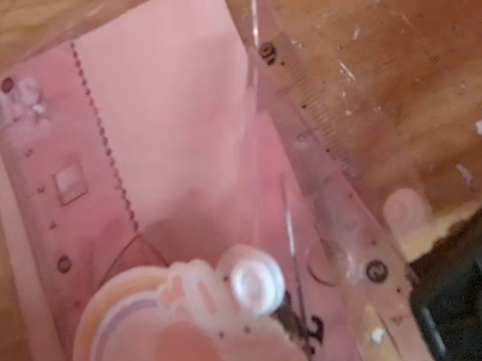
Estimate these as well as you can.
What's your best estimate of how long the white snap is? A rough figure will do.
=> About 2 centimeters.
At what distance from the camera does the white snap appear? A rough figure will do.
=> About 13 centimeters.
